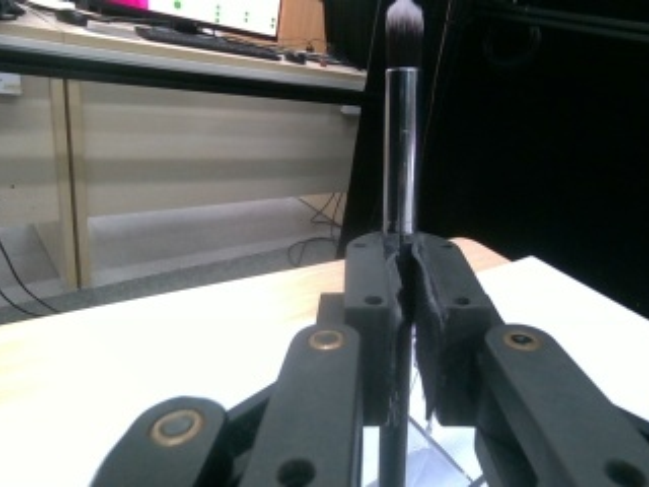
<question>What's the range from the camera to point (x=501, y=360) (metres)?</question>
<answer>The camera is 0.06 meters from point (x=501, y=360).</answer>
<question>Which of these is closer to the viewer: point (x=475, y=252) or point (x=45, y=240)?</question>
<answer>The closer one is point (x=475, y=252).</answer>
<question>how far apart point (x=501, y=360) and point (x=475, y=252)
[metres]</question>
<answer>That's roughly 0.54 meters.</answer>
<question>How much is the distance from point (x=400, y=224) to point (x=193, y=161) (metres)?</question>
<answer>Somewhere around 1.46 meters.</answer>
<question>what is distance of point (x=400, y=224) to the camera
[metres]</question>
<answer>Close to 0.11 meters.</answer>
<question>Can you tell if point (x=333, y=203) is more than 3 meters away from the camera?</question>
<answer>no</answer>
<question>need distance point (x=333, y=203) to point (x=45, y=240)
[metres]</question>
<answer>Best guess: 1.20 meters.</answer>
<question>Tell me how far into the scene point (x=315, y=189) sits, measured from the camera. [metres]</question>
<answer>It's roughly 1.88 meters from the lens.</answer>
